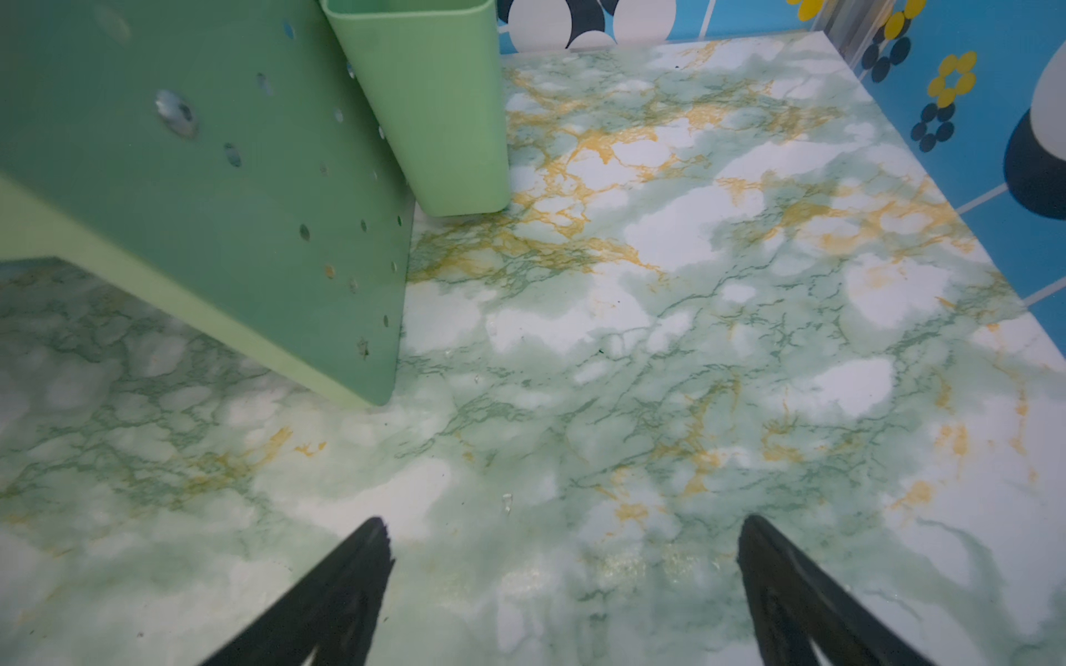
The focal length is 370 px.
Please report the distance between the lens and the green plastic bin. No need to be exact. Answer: 15 cm
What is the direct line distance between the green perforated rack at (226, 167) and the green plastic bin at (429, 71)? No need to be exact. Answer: 8 cm
